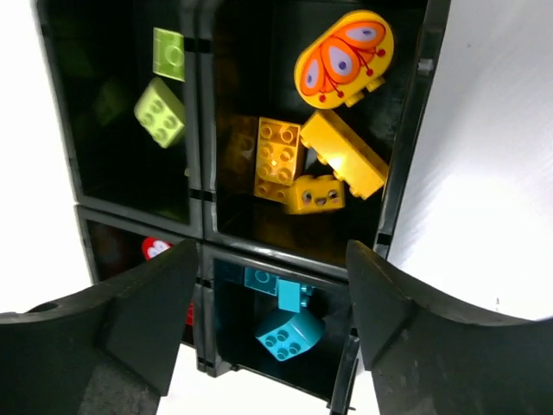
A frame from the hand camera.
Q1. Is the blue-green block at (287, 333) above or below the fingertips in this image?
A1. below

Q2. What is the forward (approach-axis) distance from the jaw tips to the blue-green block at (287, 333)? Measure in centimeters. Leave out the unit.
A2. 2.3

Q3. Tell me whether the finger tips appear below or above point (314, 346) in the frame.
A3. above

